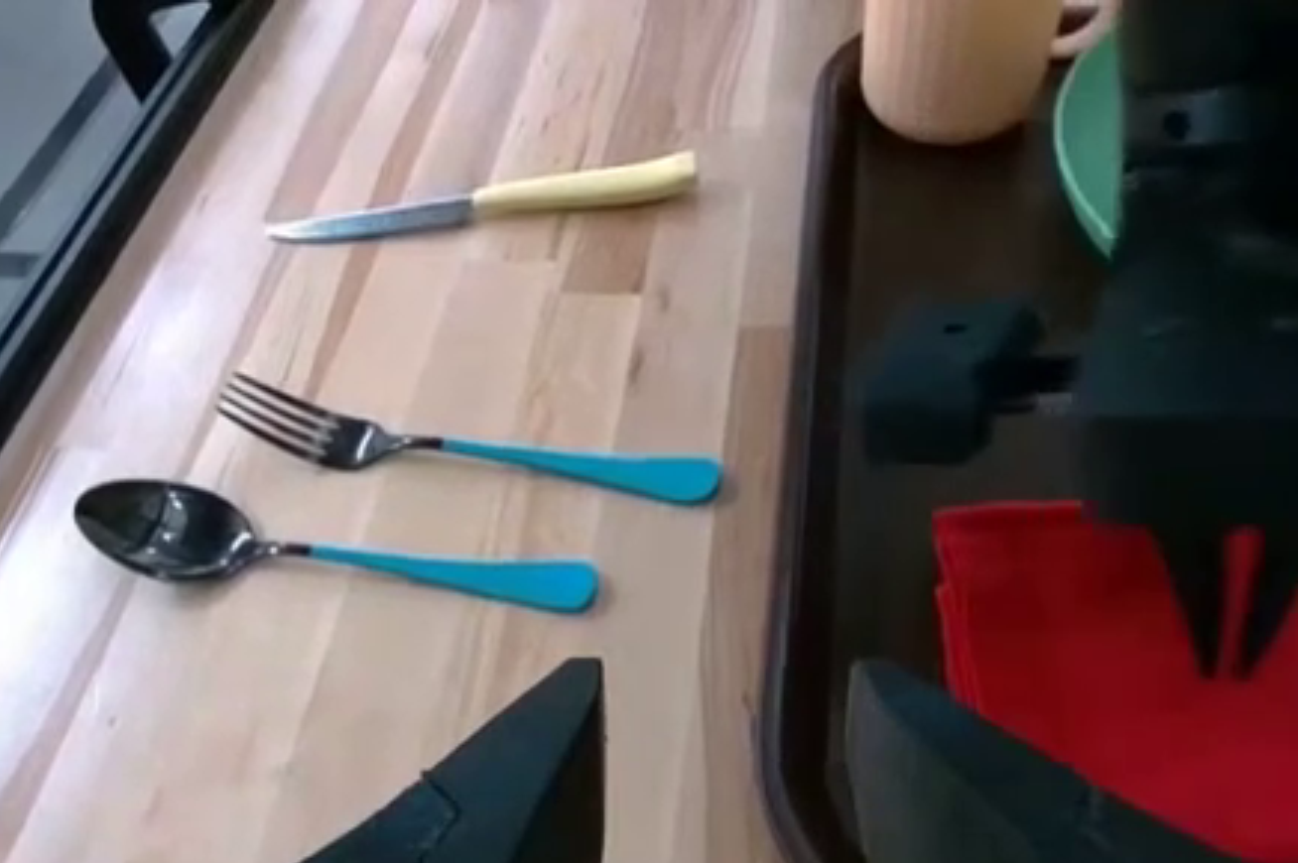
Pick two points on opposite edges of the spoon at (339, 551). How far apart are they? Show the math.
True size ≈ 19.6 cm
Endpoints: (76, 519), (596, 584)
Size in pixels = √((596 - 76)² + (584 - 519)²) = 524 px
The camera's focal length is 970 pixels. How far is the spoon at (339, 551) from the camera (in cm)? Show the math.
Depth = focal length × true size / size in pixels = 970 × 19.6 / 524 = 36.3 cm
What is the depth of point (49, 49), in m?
2.322
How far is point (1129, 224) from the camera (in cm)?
20.5
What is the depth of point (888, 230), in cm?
42.2
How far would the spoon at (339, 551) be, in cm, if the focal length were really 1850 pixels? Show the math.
Depth = focal length × true size / size in pixels = 1850 × 19.6 / 524 = 69.2 cm
